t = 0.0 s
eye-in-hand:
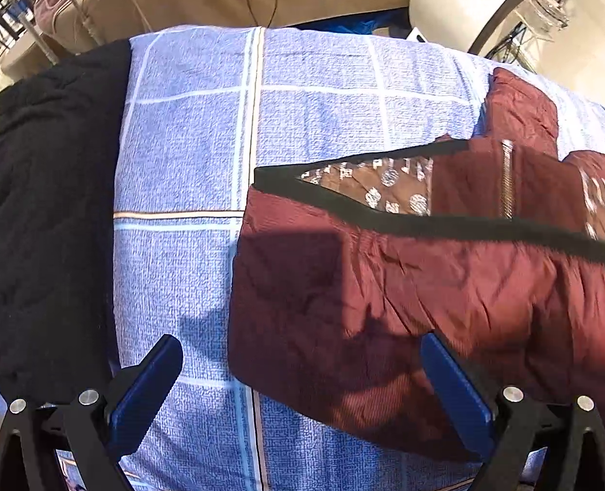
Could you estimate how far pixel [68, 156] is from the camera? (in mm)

241 millimetres

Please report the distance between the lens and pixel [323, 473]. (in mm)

232 millimetres

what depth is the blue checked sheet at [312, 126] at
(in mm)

302 millimetres

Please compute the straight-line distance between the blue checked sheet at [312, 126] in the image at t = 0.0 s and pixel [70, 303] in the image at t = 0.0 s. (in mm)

306 millimetres

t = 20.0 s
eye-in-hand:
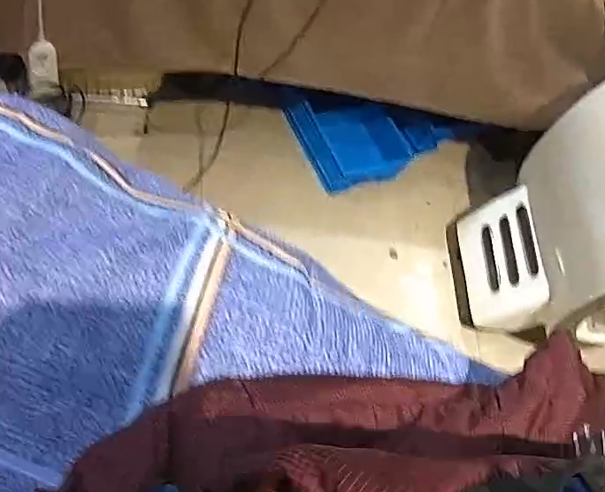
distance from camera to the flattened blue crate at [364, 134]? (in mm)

1218 millimetres

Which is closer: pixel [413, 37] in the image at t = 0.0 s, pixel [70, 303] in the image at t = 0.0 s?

Pixel [70, 303] in the image at t = 0.0 s

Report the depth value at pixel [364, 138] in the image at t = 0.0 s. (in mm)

302 millimetres

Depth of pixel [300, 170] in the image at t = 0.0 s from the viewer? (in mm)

280 millimetres

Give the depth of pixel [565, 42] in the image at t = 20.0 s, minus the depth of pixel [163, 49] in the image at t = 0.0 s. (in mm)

619 millimetres

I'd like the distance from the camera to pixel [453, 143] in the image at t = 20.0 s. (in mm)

1370 millimetres

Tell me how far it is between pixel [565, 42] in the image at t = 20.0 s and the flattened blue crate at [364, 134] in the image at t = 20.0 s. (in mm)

487 millimetres

